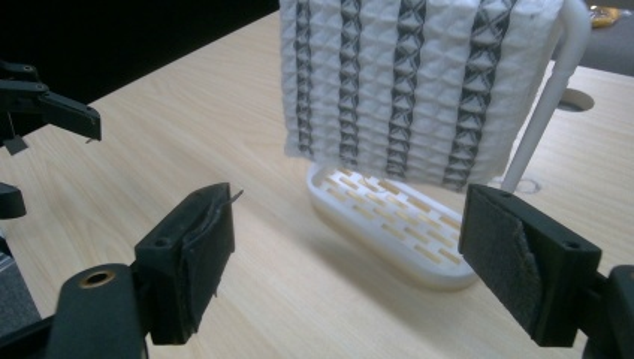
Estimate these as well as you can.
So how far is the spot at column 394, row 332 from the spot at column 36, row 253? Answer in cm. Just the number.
33.0
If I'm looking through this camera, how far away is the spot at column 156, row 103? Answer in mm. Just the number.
466
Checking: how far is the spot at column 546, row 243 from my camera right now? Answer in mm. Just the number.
69
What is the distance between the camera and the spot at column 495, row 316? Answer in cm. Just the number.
22.1
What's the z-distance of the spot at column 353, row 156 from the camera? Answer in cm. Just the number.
21.7
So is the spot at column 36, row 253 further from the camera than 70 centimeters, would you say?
No
